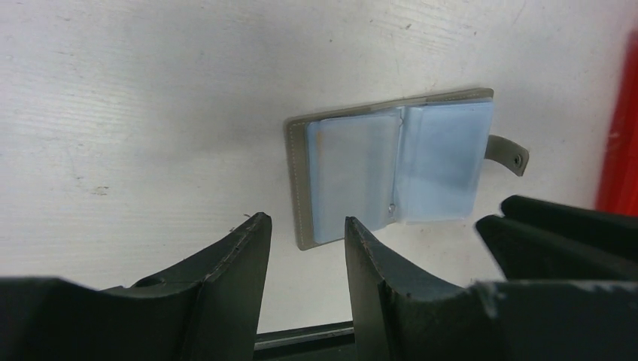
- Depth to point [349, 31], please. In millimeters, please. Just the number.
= 192
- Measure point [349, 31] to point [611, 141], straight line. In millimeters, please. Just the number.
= 324
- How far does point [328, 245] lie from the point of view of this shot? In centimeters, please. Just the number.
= 26.6
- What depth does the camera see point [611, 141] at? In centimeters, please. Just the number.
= 33.5
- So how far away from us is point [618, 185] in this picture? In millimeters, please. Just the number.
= 351
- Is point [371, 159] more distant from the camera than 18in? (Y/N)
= N
